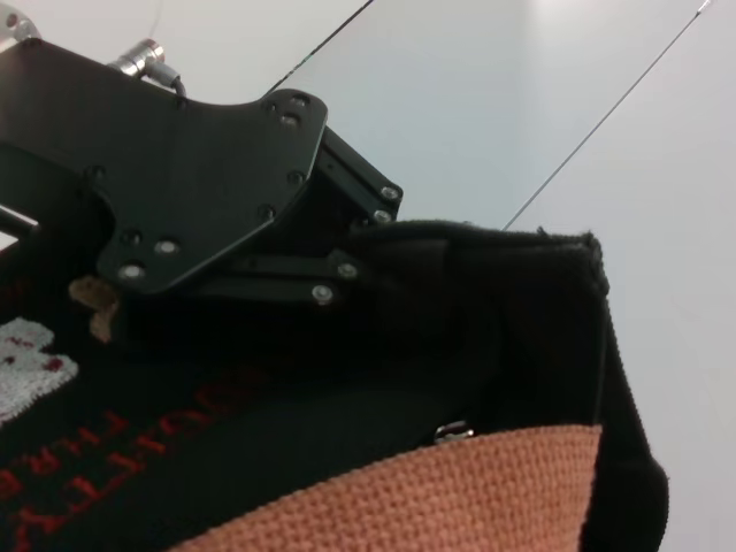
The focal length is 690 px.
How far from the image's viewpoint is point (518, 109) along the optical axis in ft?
2.45

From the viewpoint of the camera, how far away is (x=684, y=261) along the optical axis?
23.70 inches

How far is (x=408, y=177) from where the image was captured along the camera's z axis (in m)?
0.73

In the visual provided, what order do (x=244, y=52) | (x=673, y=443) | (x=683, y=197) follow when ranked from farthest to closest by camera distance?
(x=244, y=52), (x=683, y=197), (x=673, y=443)

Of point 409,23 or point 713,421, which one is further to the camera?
point 409,23

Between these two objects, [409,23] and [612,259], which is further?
[409,23]

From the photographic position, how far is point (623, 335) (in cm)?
57.6

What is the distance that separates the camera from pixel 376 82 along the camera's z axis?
822 mm

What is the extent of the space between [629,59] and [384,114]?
26.8 cm

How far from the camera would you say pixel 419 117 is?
0.77 m

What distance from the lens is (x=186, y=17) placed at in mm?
770

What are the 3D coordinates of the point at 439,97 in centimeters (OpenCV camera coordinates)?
(7.2, -20.3, 78.4)

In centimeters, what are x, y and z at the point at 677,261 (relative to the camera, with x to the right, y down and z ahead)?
(26.0, -1.4, 60.4)

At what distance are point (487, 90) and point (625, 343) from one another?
1.114 ft

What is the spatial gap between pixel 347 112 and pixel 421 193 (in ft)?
0.53

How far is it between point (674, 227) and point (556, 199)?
0.11 m

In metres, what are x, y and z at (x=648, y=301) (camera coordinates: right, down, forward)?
(0.228, 0.020, 0.588)

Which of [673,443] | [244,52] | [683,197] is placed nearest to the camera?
[673,443]

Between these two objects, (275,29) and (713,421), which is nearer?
(713,421)

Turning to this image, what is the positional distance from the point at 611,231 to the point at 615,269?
42mm

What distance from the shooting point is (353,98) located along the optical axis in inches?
32.11

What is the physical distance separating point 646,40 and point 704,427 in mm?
439

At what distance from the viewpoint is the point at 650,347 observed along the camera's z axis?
0.56 metres
